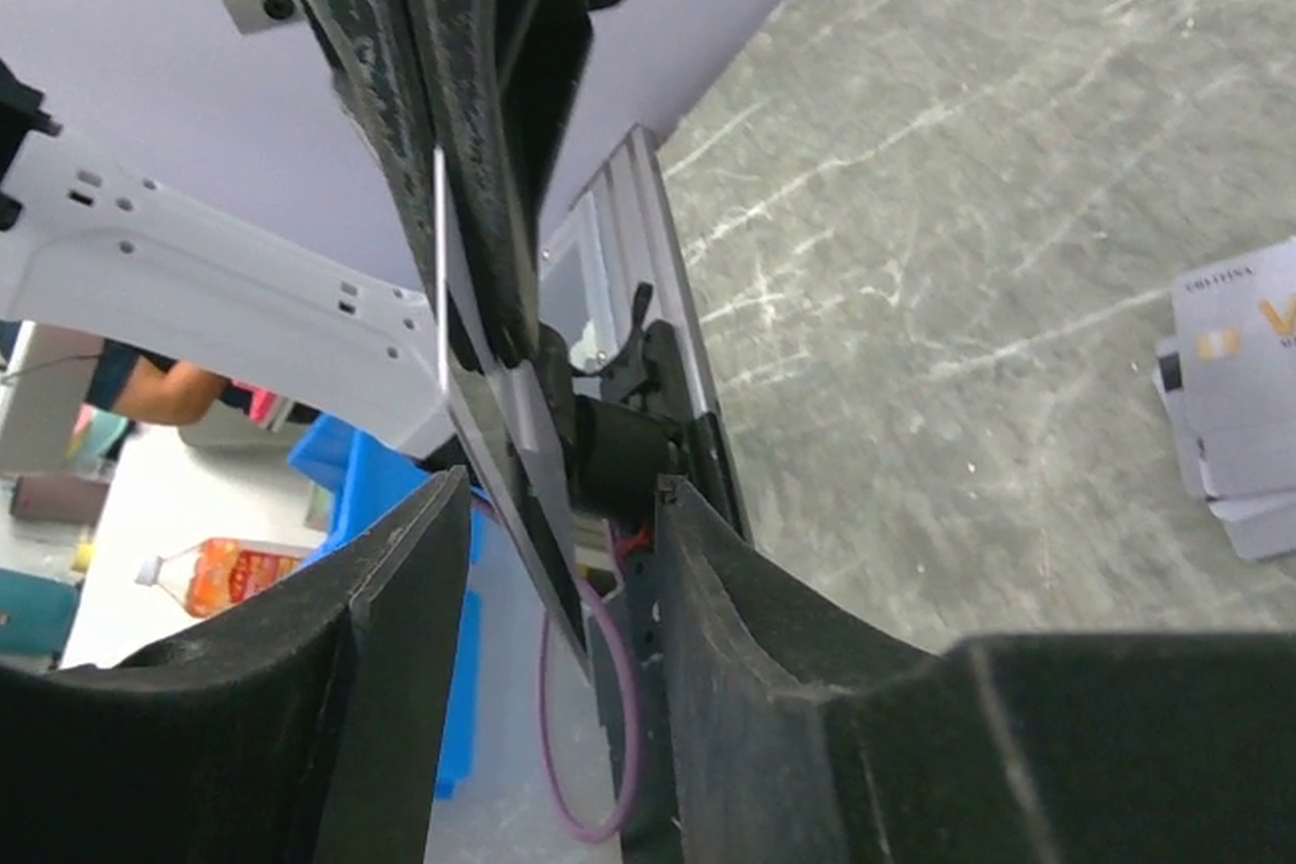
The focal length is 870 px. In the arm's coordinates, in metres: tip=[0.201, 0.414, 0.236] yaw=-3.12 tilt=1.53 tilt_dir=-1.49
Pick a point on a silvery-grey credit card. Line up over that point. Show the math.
Silvery-grey credit card: pixel (1295, 314)
Going straight down, the gripper lands at: (1196, 702)
Offset right in the picture ≈ 0.072 m
Offset up in the picture ≈ 0.090 m
Picture right, in the arm's axes = (cos(yaw), sin(yaw)) = (cos(-3.12), sin(-3.12)) = (-1.000, -0.022)
Picture up, in the arm's axes = (-sin(yaw), cos(yaw)) = (0.022, -1.000)
Move = offset right × picture right + offset up × picture up = 0.072 × (-1.000, -0.022) + 0.090 × (0.022, -1.000) = (-0.070, -0.092) m
Goal = tip + move = (0.201, 0.414) + (-0.070, -0.092) = (0.131, 0.322) m
Distance to move = √((-0.070)² + (-0.092)²) = 0.116 m
Lined up already (within 0.02 m)? 0.116 ≥ 0.02, so no
